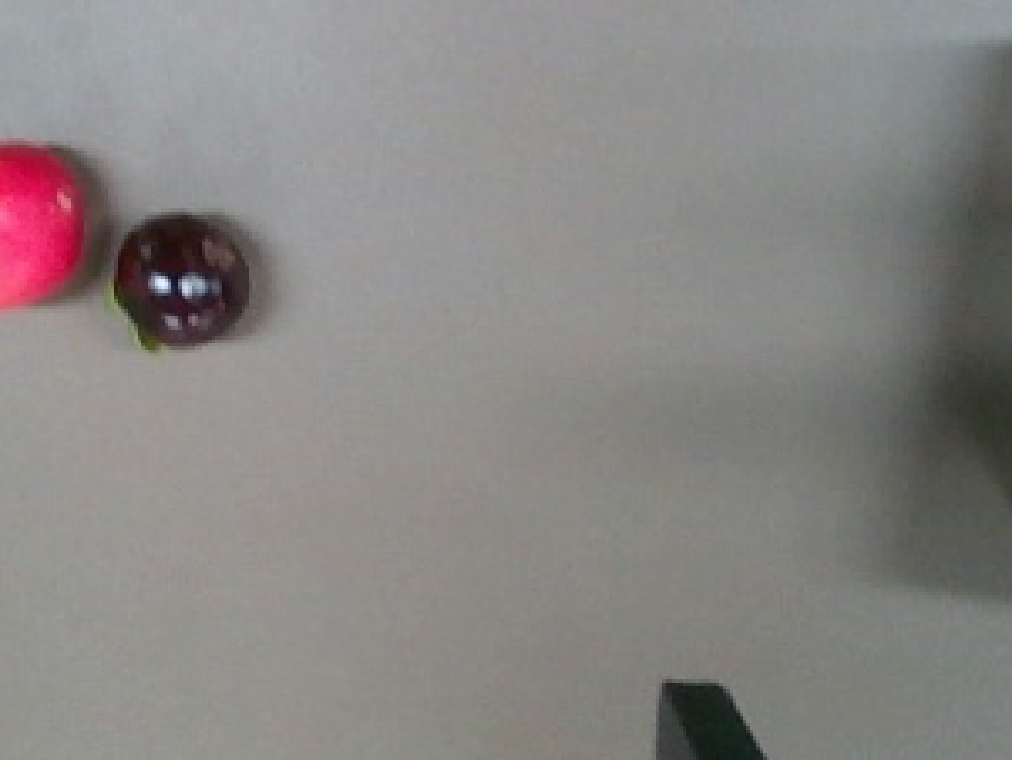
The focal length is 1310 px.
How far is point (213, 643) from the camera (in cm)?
63.3
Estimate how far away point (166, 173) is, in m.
0.61
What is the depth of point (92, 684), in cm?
64.1
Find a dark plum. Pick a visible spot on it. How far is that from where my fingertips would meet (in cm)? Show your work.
Where the fingertips would meet: pixel (272, 749), depth ≈ 16.4 cm
Dark plum: pixel (183, 284), depth ≈ 55.9 cm
Ahead = object depth - fingertip depth = 55.9 - 16.4 = 39.5 cm
Right of the fingertips ≈ -6.3 cm
Down from the fingertips ≈ -5.0 cm
Straight-line distance = √(ahead² + right² + down²) = √(39.5² + (-6.3)² + (-5.0)²) = 40.3 cm
